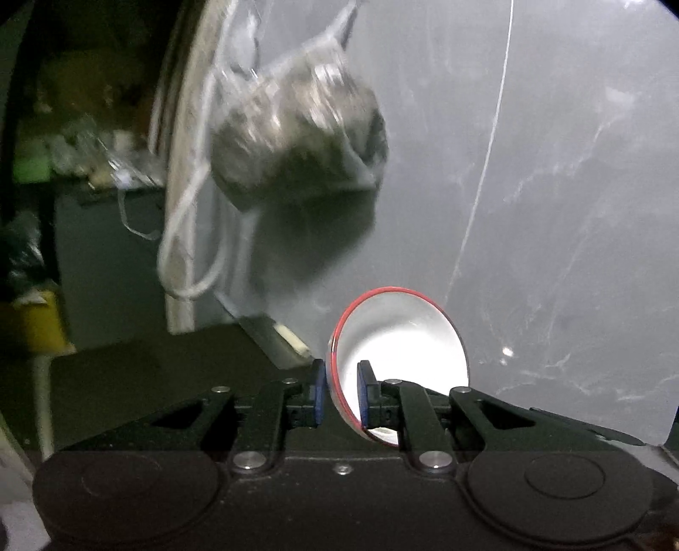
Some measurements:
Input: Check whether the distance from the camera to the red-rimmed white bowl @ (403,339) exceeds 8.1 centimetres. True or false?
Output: True.
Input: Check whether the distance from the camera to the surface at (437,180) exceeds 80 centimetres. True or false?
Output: False.
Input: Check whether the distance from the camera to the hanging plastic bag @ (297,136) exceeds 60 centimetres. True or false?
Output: False.
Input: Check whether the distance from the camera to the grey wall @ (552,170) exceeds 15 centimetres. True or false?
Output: True.
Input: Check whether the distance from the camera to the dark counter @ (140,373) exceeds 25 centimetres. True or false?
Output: True.
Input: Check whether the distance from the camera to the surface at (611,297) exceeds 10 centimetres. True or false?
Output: True.
